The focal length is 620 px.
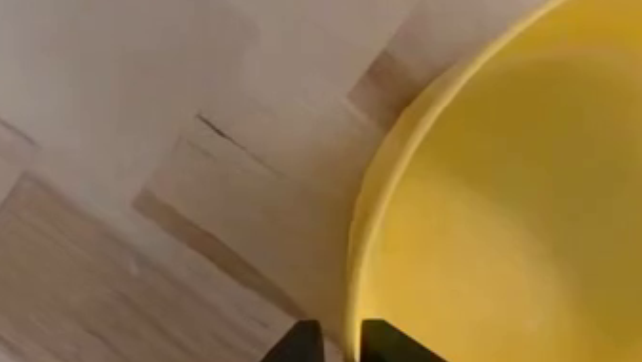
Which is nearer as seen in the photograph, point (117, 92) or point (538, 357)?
point (117, 92)

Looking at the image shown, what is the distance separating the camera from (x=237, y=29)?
0.129 meters

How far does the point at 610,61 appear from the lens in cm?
14.1

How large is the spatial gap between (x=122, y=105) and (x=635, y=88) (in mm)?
113

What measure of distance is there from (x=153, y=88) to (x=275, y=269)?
4.8 centimetres

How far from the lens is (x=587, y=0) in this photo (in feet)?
0.413

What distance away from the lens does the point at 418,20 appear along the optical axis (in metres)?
0.136

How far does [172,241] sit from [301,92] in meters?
0.043

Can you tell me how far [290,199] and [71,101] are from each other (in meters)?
0.050

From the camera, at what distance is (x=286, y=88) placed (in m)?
0.133

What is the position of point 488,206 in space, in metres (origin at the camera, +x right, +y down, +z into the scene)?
(0.039, 0.006, 0.147)

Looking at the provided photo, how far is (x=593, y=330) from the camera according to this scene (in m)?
0.160

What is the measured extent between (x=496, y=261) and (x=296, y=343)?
0.245 ft

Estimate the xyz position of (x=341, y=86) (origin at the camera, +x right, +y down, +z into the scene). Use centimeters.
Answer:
(0.4, -2.0, 13.6)

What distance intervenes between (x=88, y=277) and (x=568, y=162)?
113 mm

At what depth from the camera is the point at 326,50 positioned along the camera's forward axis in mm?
134

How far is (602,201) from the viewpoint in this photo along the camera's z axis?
5.99 inches

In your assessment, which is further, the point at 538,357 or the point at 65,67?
the point at 538,357

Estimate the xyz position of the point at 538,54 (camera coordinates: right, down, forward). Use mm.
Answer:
(46, -27, 138)

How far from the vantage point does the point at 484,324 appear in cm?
15.3
